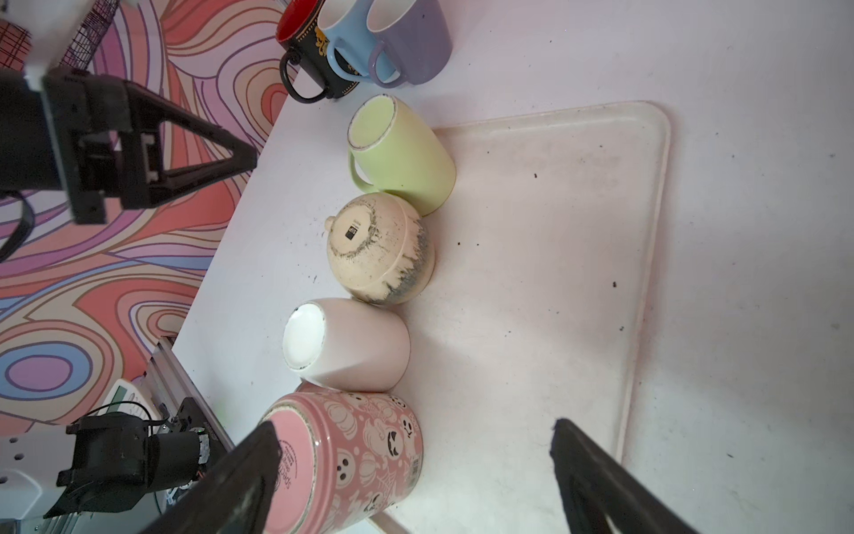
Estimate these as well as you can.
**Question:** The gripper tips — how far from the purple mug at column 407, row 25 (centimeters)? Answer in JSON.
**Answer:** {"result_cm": 40}

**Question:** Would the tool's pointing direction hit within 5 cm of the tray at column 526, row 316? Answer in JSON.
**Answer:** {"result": false}

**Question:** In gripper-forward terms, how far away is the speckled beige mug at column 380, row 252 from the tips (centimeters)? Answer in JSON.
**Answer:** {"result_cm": 17}

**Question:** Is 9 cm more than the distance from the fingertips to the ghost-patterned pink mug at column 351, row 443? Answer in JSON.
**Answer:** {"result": false}

